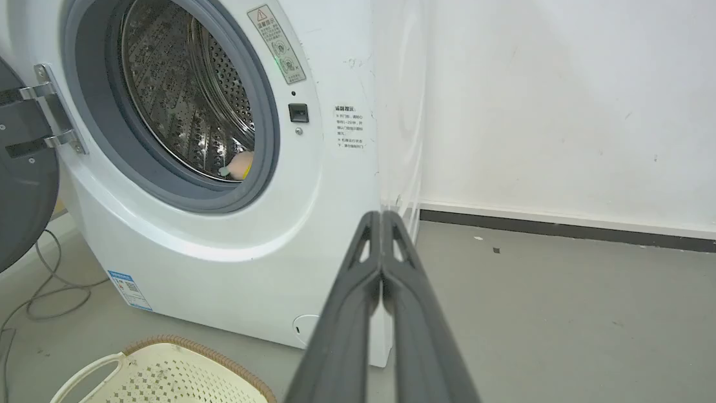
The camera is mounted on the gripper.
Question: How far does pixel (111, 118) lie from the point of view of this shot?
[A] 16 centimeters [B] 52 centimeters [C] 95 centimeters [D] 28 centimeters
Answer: [B]

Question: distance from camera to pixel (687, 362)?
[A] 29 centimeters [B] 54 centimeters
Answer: [B]

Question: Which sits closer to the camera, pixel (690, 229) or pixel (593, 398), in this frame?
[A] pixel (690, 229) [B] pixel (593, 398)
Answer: [B]

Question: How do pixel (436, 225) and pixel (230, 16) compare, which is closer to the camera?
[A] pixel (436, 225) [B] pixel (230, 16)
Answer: [B]

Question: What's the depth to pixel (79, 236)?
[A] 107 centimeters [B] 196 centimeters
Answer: [A]

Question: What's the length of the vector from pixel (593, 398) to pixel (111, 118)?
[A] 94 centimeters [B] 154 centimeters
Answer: [A]

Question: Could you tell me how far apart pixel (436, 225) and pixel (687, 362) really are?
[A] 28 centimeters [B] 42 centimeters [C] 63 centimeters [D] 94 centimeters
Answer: [C]

